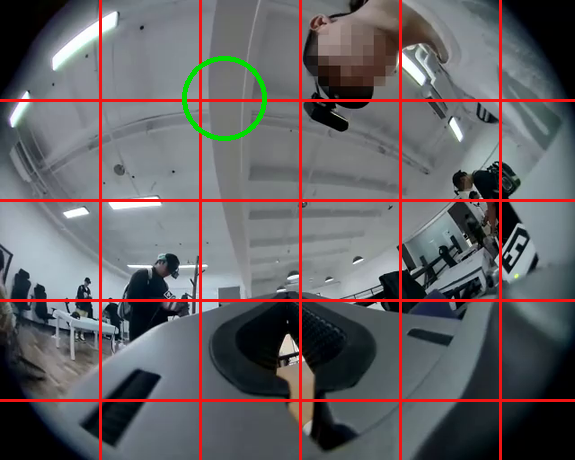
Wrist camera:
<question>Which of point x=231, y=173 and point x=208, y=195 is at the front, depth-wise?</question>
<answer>point x=231, y=173</answer>
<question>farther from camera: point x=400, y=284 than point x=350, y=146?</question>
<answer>no</answer>
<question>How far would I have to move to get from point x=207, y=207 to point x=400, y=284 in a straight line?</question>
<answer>4.08 m</answer>
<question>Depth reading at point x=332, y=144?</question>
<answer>2.47 m</answer>
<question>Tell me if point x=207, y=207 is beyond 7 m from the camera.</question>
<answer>no</answer>
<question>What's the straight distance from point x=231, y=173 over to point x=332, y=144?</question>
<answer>2.36 m</answer>
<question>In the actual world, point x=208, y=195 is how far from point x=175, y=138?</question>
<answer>1.50 m</answer>
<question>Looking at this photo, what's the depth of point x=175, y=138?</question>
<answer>1.71 m</answer>
